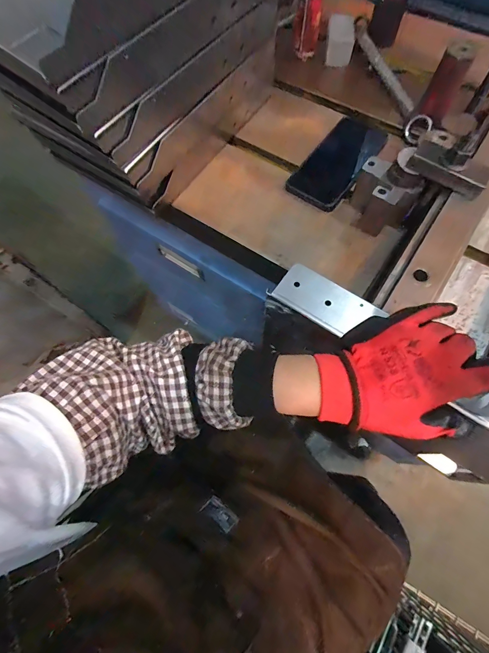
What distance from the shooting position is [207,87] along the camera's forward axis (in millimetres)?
395

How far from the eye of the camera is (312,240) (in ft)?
1.43

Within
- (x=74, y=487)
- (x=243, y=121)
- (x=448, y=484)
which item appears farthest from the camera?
(x=448, y=484)

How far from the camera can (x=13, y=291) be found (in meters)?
0.67

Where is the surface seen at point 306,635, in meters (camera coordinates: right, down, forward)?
(0.076, 0.379, 0.389)

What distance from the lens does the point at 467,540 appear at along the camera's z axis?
938 millimetres

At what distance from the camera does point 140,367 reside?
27.6cm

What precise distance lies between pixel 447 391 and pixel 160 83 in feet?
1.33

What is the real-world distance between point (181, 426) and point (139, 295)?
1.06m

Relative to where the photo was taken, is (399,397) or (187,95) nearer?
(399,397)

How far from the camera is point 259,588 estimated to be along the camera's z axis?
0.38 m

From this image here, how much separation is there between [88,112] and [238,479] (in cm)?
47.9

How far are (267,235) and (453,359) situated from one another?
0.911 feet

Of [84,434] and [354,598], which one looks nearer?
[84,434]

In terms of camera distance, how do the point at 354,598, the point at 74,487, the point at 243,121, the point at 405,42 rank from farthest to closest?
1. the point at 405,42
2. the point at 243,121
3. the point at 354,598
4. the point at 74,487

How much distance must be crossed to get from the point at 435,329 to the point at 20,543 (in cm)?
31.6

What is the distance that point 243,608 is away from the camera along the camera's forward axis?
336 millimetres

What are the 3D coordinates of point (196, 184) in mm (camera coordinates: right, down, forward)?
(-69, -206, 459)

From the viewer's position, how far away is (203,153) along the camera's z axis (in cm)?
46.6

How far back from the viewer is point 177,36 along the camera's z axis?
1.082 ft

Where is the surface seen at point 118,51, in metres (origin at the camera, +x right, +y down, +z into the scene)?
(-0.116, -0.254, 0.294)

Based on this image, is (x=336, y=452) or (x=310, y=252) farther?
(x=336, y=452)

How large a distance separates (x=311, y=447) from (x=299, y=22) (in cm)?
105.6
